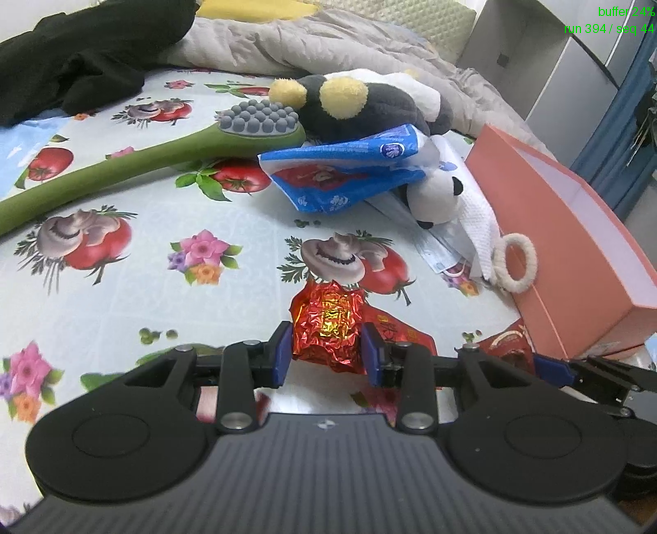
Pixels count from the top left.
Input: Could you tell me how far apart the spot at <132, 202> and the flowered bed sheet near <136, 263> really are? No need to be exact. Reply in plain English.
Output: roughly 8 centimeters
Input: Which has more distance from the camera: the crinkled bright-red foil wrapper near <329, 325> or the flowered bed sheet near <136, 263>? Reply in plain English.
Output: The flowered bed sheet, I'd say.
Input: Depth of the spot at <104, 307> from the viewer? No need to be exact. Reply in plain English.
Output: Somewhere near 17 centimeters.
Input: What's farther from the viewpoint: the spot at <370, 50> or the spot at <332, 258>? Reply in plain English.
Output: I'd go with the spot at <370, 50>.
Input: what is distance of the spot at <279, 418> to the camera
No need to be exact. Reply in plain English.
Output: Roughly 6 centimeters from the viewpoint.
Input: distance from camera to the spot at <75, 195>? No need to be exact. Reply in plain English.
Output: 21 centimeters, roughly.
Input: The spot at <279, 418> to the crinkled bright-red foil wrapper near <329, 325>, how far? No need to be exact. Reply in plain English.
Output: Just about 9 centimeters.
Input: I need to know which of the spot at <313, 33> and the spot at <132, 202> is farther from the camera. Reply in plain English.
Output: That's the spot at <313, 33>.
